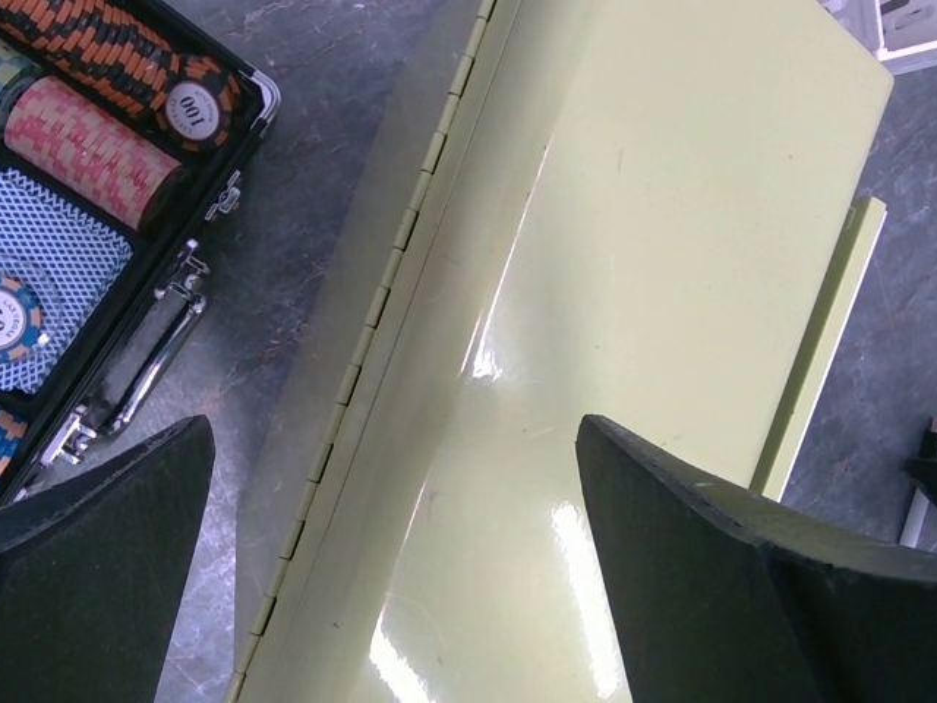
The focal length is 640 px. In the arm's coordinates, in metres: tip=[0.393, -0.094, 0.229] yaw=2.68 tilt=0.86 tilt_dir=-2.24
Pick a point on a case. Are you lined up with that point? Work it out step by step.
Case: at (71, 421)
Going straight down, the gripper lands at: (370, 414)
Gap right in the image ~ -0.117 m
Gap up in the image ~ -0.019 m
Image right, in the arm's axes = (cos(yaw), sin(yaw)) = (cos(2.68), sin(2.68)) = (-0.895, 0.445)
Image up, in the arm's axes = (-sin(yaw), cos(yaw)) = (-0.445, -0.895)
Move = gap right * image right + gap up * image up = -0.117 * (-0.895, 0.445) + (-0.019) * (-0.445, -0.895) = (0.113, -0.035) m
New position = tip + move = (0.393, -0.094) + (0.113, -0.035) = (0.506, -0.129) m
Distance to move = sqrt(0.113**2 + (-0.035)**2) = 0.118 m
Lined up (within 0.02 m)? 0.118 >= 0.02, so no
